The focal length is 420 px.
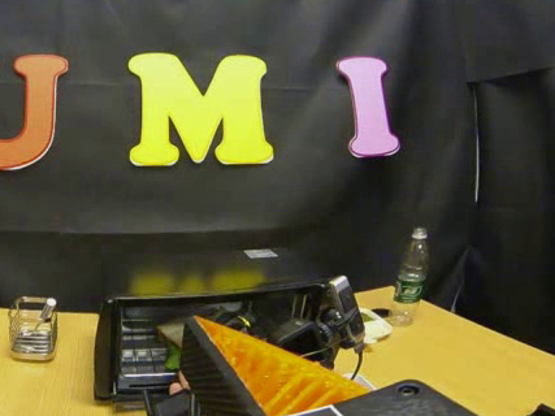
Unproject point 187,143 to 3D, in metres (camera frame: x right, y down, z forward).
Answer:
(-0.194, -0.159, 0.879)

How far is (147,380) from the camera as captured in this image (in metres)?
0.48

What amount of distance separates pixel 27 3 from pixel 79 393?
88.7 cm

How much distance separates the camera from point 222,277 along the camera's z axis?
0.54 metres

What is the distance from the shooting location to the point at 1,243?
28.23 inches

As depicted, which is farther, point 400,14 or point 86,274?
point 400,14

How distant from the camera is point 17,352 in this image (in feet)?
1.66

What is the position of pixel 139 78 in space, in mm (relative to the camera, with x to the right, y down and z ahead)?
(-290, -321, 827)

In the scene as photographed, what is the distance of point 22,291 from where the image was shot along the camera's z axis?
748mm

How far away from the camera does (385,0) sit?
1.07 metres

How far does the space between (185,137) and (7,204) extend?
42.0 centimetres

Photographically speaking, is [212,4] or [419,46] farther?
[419,46]

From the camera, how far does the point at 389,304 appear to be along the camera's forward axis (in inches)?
34.39

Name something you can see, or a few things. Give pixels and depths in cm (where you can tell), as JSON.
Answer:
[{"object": "plastic bottle", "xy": [411, 273], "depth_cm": 74.4}, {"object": "electric oven", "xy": [219, 310], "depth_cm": 47.9}, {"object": "small clear holder", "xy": [31, 328]}]

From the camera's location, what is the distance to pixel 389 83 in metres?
1.08

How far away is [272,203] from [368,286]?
40.2cm

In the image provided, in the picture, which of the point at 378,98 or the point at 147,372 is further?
the point at 378,98

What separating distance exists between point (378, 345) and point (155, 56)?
811mm
